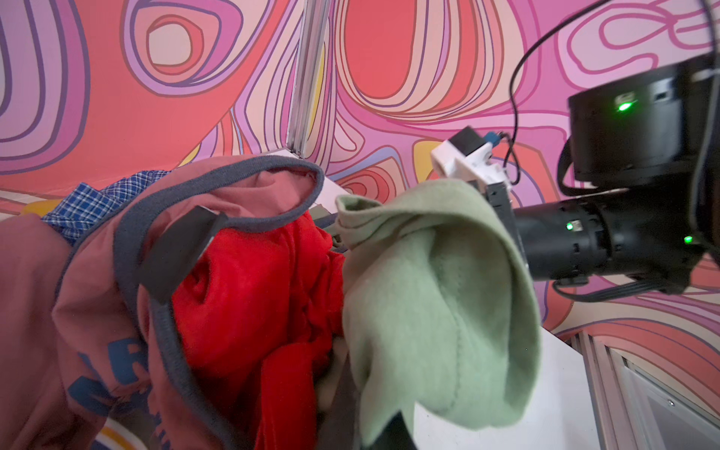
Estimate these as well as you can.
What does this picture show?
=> A black robotic arm near a pale green cloth, beside a pile of assorted fabrics.
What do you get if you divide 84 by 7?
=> 12
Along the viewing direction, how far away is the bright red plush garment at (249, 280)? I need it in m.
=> 0.114 meters.
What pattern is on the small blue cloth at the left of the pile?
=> A white-and-blue check
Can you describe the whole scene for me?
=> A heap of clothes and fabric in pink, red and other colours sits on the left, with a pale green cloth held up in front. A black robotic arm with small green lights reaches in from the right. Behind it all are panels covered in colourful artwork, with a white surface below.
